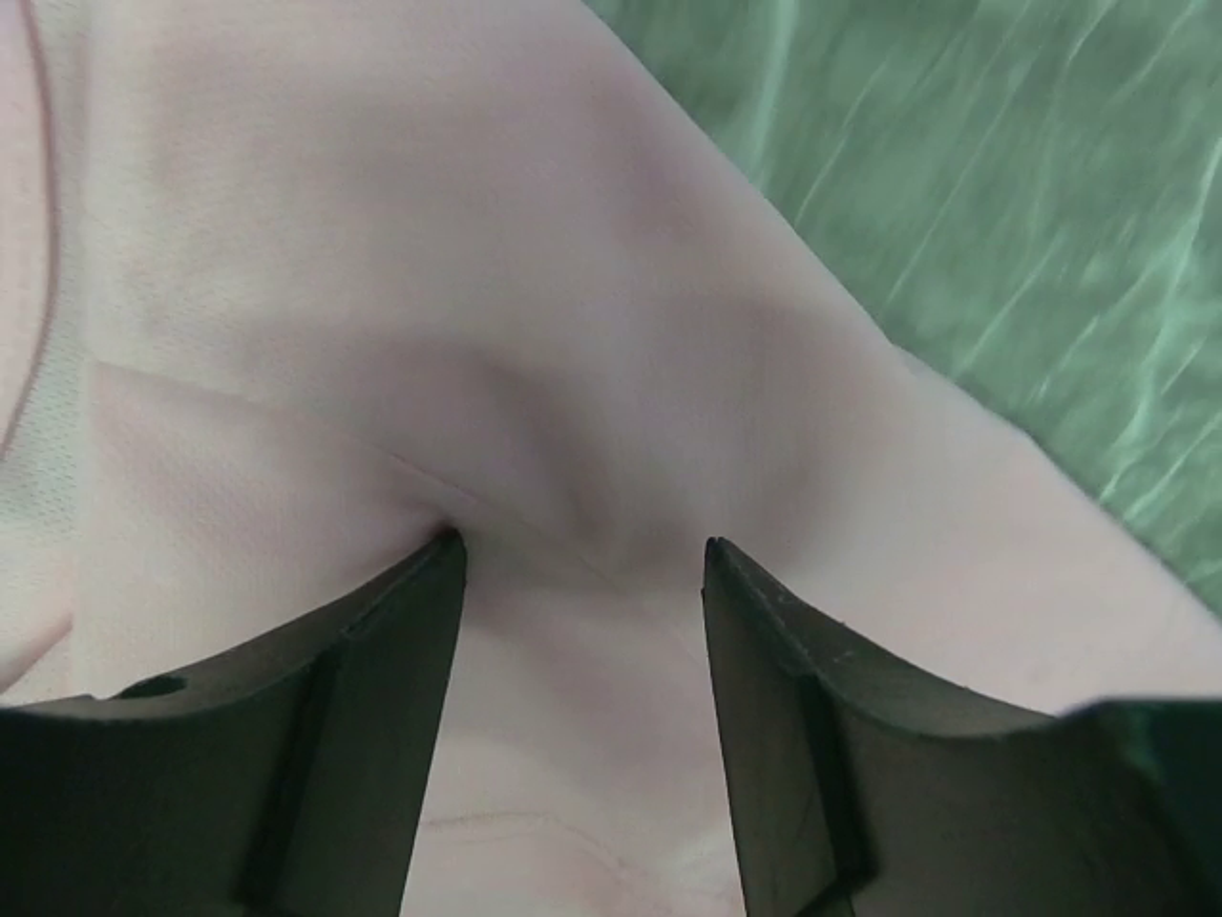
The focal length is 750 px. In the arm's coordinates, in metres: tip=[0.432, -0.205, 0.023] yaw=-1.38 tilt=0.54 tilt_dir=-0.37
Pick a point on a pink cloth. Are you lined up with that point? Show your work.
Pink cloth: pixel (417, 268)
Going straight down, the gripper lands at: (570, 536)
Error right in the image: about -0.026 m
Error up in the image: about 0.055 m
Image right, in the arm's axes = (cos(yaw), sin(yaw)) = (cos(-1.38), sin(-1.38)) = (0.190, -0.982)
Image up, in the arm's axes = (-sin(yaw), cos(yaw)) = (0.982, 0.190)
Move = error right * image right + error up * image up = -0.026 * (0.190, -0.982) + 0.055 * (0.982, 0.190) = (0.049, 0.036) m
New position = tip + move = (0.432, -0.205) + (0.049, 0.036) = (0.481, -0.169) m
Length of the move = sqrt(0.049^2 + 0.036^2) = 0.061 m
Lined up (within 0.02 m)? 0.061 >= 0.02, so no
